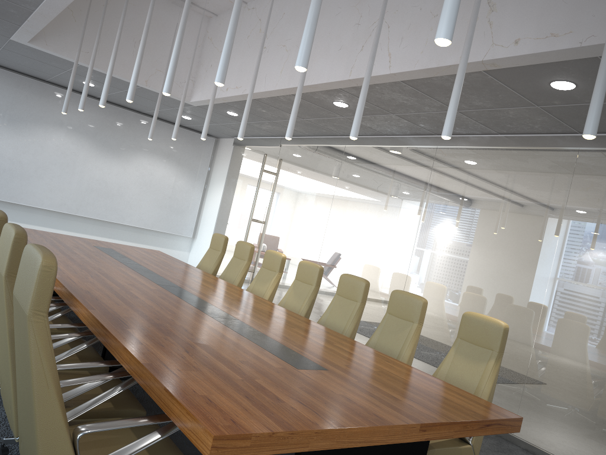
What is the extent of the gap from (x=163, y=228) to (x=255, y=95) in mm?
5797

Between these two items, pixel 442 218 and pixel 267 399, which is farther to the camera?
pixel 442 218

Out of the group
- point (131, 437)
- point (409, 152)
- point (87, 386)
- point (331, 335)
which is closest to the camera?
point (131, 437)

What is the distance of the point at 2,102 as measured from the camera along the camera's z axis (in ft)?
33.1

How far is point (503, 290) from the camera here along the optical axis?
245 inches

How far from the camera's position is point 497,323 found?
14.3 ft

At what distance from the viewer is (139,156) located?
11779 millimetres

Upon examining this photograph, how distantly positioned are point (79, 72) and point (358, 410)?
824cm

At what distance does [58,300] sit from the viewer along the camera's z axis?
7407 millimetres

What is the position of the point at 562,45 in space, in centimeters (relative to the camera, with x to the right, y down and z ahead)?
(191, -134, 387)

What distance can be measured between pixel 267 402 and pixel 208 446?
1.77 feet

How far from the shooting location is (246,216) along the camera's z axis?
11.2 meters

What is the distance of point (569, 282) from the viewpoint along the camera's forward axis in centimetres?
565

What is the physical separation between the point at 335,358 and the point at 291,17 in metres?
4.92

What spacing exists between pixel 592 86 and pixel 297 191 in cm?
601

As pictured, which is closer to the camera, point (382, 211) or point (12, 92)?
point (382, 211)

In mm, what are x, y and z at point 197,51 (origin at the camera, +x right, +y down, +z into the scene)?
(-1838, -3063, 9131)

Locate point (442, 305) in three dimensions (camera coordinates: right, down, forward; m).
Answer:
(1.83, 1.02, 6.85)

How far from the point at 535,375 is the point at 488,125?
9.59 ft

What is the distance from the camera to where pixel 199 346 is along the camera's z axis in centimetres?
329

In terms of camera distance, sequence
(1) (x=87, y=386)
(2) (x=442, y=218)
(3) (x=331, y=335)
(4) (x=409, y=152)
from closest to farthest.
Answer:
(1) (x=87, y=386) → (3) (x=331, y=335) → (2) (x=442, y=218) → (4) (x=409, y=152)

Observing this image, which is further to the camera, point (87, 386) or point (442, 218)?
point (442, 218)

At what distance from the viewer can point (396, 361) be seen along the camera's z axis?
4.25 metres
